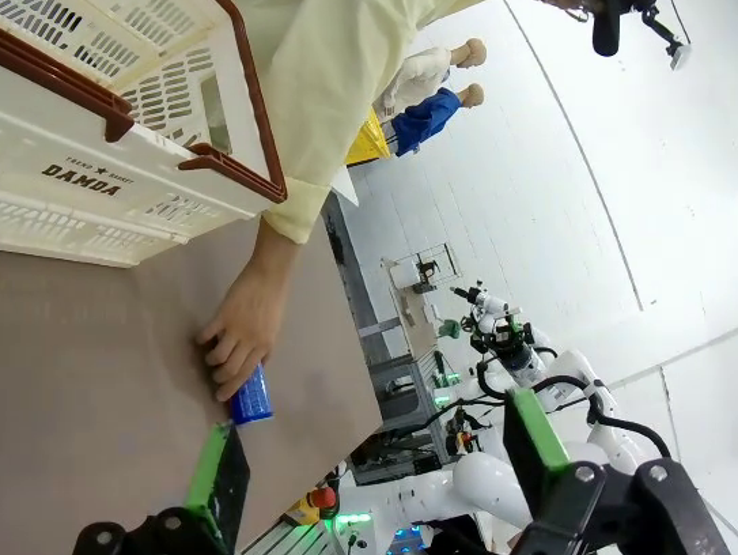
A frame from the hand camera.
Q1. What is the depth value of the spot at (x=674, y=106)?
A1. Its depth is about 3.96 m.

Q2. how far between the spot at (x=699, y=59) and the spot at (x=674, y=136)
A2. ~0.92 m

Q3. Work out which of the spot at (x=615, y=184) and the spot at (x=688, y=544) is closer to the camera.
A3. The spot at (x=688, y=544) is closer.

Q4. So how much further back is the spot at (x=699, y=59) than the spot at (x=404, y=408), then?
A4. Estimated 0.64 m.

